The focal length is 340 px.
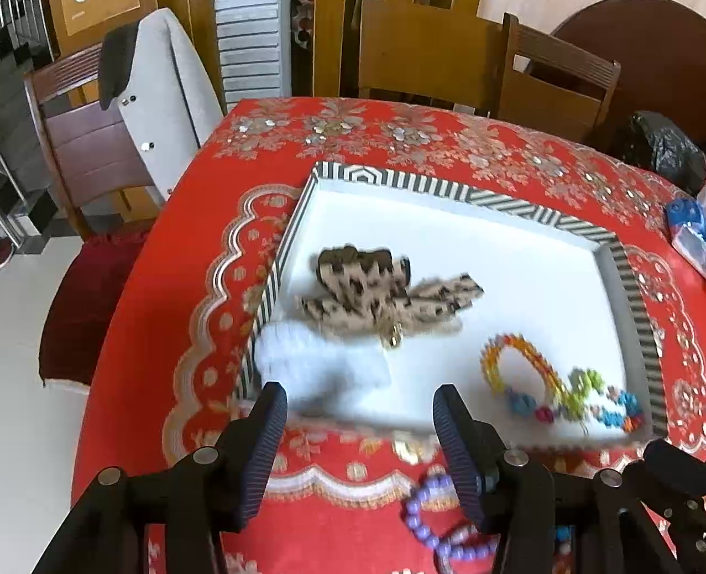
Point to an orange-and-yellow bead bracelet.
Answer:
(518,356)

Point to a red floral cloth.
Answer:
[418,132]

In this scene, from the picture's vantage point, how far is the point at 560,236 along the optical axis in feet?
1.017

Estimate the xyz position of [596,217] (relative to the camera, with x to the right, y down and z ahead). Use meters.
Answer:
(0.321, -0.099, 0.363)

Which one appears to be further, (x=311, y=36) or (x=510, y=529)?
(x=311, y=36)

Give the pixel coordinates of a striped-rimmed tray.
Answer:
[474, 193]

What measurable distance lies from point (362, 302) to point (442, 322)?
0.070m

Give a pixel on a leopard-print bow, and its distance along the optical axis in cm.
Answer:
(391, 296), 22.8 cm

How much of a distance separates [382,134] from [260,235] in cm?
22.4

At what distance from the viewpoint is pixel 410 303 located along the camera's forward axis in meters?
0.228

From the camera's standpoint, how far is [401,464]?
0.632ft

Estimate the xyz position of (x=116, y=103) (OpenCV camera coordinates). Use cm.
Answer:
(-50.9, -40.8, 52.8)

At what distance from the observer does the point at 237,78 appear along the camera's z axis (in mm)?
830

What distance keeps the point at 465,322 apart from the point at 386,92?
0.807 metres

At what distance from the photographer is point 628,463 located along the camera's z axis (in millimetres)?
186

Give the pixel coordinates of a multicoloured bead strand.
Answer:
(595, 398)

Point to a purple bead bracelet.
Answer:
(416, 506)

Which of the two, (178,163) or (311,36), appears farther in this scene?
(311,36)

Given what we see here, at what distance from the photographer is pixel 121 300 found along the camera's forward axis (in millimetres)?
248

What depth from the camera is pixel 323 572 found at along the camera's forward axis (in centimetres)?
14.9

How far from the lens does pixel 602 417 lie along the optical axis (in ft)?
0.670

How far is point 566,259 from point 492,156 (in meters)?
0.181

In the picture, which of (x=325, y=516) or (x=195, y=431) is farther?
(x=195, y=431)
